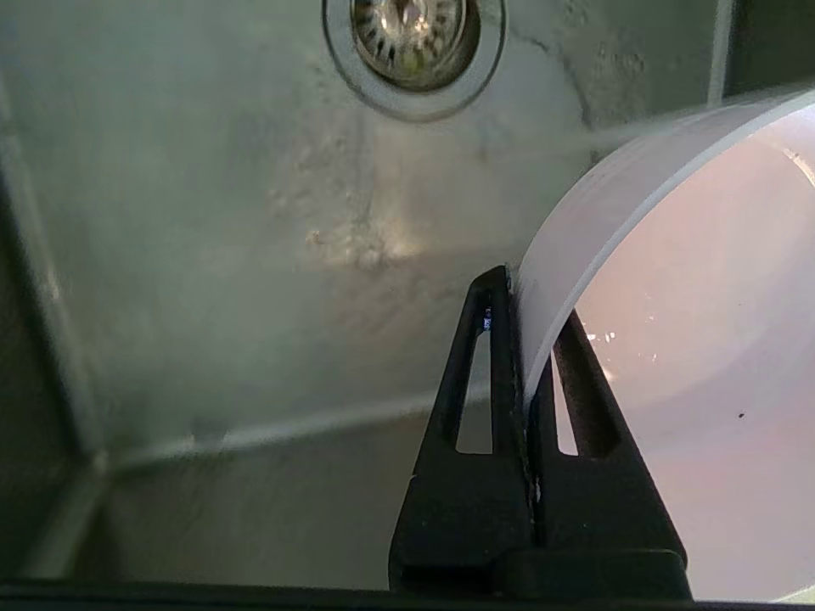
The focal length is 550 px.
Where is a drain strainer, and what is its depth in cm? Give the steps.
Location: (415, 47)
Opposite edges: (334, 60), (497, 60)
Apparent size = 497 - 334 = 163 px
True size: about 10.6 cm
Depth = focal length * true size / apparent size = 550 * 10.6 / 163 = 35.8 cm
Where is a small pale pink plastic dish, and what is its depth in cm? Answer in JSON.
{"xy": [804, 444], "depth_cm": 17.9}
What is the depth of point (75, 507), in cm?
32.6
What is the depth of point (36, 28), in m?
0.28
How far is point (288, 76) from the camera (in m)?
0.33
